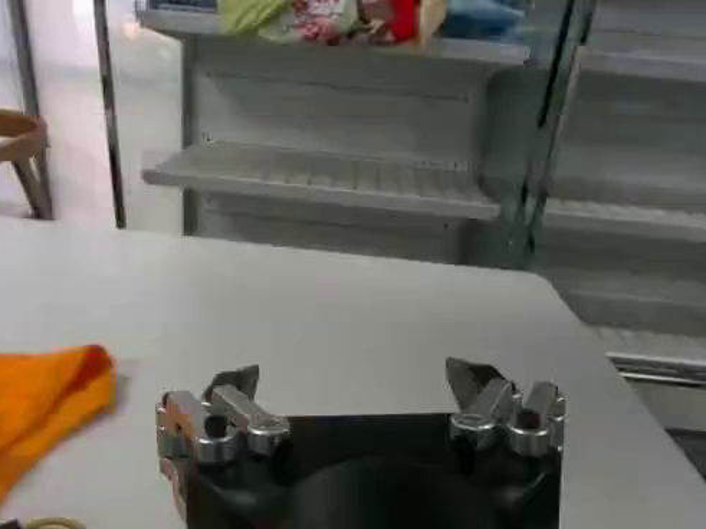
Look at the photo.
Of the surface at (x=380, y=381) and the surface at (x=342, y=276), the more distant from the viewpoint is the surface at (x=342, y=276).
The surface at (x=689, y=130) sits 1415 millimetres from the camera.
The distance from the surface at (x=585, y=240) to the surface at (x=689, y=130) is 422 millimetres.
